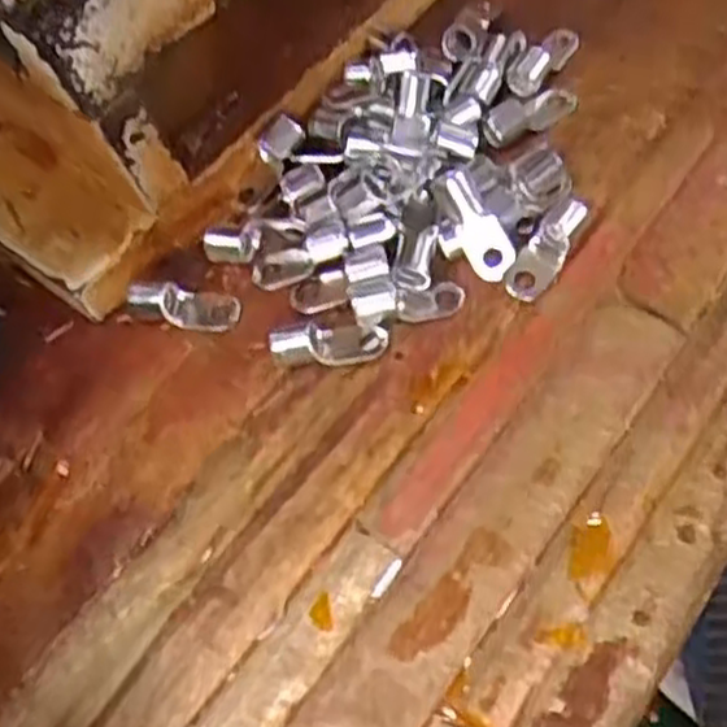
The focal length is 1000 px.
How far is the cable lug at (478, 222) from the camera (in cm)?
28.7
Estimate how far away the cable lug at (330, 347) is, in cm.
28.1
